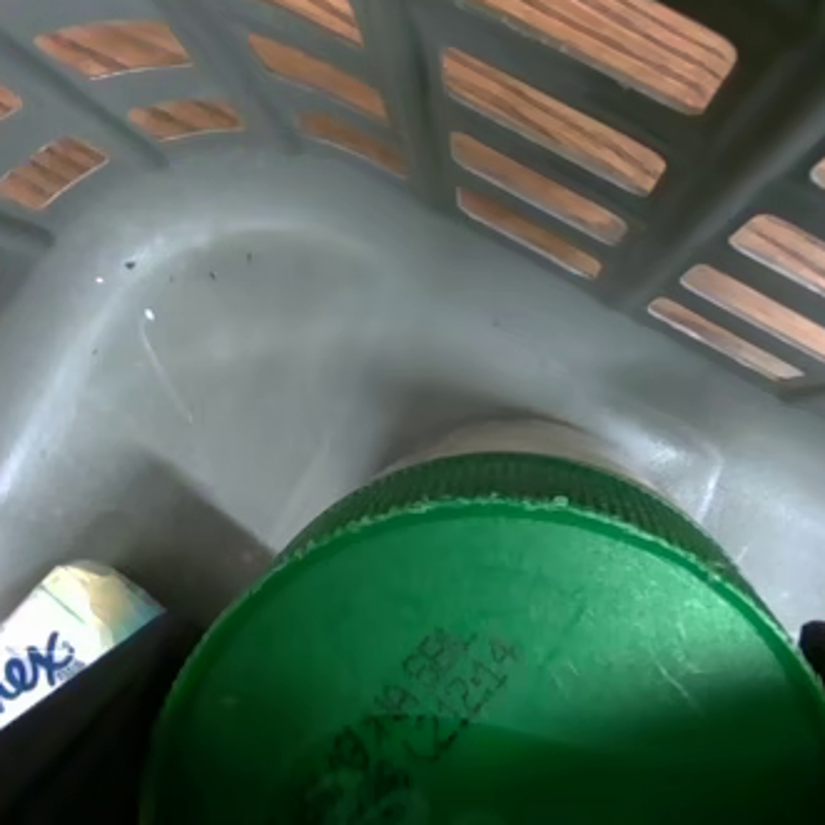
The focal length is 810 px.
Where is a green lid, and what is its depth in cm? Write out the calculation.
Pixel: (502, 654)
Edges: (205, 639), (786, 639)
Size in pixels = 786 − 205 = 581 px
Actual size ≈ 4.8 cm
Distance = focal length × actual size ÷ size in pixels = 810 × 4.8 ÷ 581 = 6.7 cm
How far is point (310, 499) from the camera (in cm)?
16.0
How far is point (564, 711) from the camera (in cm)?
6.7
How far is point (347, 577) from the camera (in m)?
0.068
